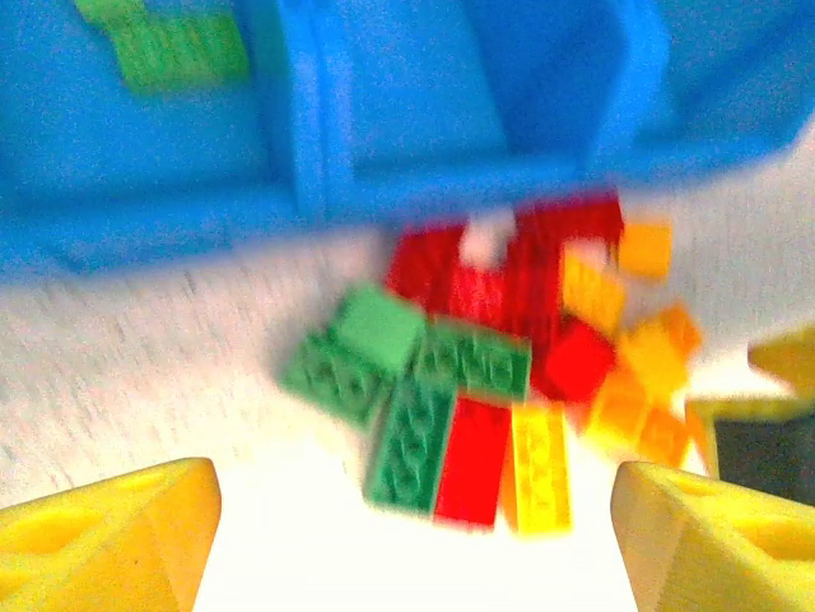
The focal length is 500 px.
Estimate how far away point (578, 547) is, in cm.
27.6
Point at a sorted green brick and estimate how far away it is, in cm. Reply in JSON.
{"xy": [405, 466], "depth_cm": 24.2}
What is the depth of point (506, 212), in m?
0.32
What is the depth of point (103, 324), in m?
0.24
